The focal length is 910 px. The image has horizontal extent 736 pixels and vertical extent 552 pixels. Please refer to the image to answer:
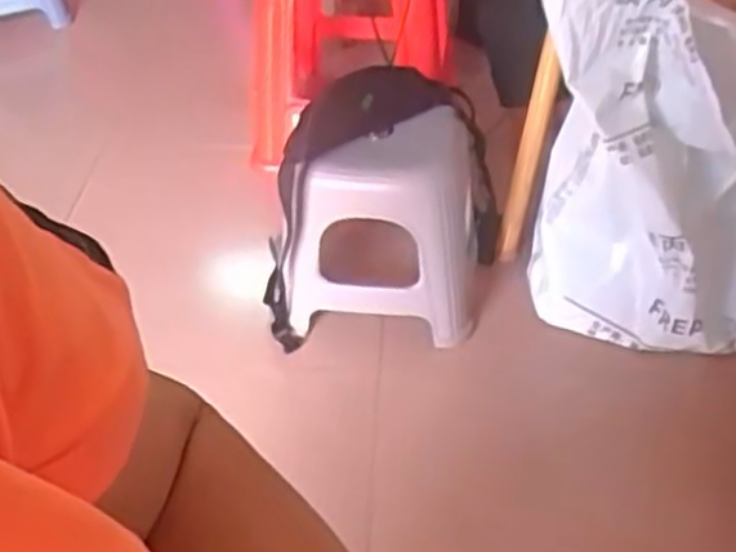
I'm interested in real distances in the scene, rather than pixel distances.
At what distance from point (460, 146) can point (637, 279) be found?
1.125ft

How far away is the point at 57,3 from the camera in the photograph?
2.15 m

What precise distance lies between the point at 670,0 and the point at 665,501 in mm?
657

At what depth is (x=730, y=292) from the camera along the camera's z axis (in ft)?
4.74

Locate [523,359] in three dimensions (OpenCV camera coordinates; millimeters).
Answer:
(247, 131, 1438)

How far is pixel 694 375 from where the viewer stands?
136.9 cm

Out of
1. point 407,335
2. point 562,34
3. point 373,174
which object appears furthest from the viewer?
point 407,335

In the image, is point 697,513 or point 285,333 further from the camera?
point 285,333

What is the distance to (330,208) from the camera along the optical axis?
4.289 ft

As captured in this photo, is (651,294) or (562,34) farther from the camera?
(651,294)

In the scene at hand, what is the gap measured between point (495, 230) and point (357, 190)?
0.43 metres

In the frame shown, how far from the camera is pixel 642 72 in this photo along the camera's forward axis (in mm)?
1245

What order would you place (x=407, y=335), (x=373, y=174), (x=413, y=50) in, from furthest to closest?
(x=413, y=50) → (x=407, y=335) → (x=373, y=174)

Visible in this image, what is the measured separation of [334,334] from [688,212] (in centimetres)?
60.6

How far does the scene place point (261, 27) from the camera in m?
1.70

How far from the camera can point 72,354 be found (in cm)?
26.2

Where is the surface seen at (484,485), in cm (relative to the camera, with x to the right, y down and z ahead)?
(17.4, 31.1, 136.7)

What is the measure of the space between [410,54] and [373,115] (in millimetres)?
349

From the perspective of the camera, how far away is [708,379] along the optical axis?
1358mm

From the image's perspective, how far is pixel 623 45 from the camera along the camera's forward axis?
1.22 m

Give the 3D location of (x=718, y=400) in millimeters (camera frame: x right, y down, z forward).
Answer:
(505, 178, 1307)

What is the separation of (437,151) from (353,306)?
273mm

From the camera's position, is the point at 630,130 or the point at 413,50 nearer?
the point at 630,130
